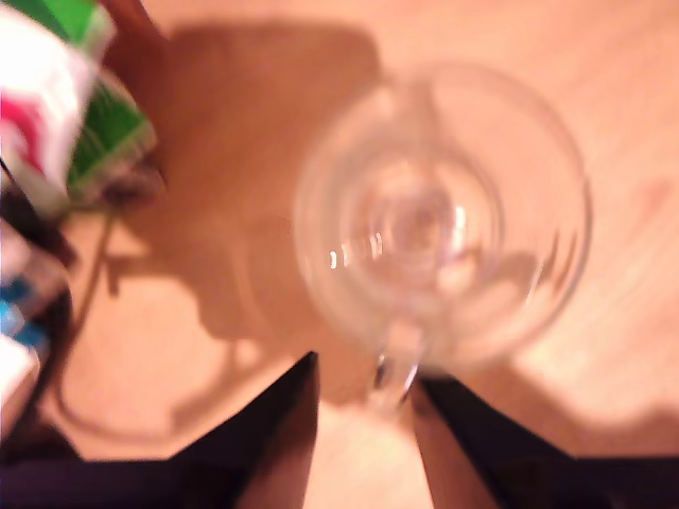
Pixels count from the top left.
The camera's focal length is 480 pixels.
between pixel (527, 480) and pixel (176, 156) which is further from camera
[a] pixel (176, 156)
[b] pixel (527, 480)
a

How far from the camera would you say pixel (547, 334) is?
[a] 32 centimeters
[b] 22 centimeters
b

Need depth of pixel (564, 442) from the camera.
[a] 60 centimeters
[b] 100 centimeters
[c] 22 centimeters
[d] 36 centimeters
c

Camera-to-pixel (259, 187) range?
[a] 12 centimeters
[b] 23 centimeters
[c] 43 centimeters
b

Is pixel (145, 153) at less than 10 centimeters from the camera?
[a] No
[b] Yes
a

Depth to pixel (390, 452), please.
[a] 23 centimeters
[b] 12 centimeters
a

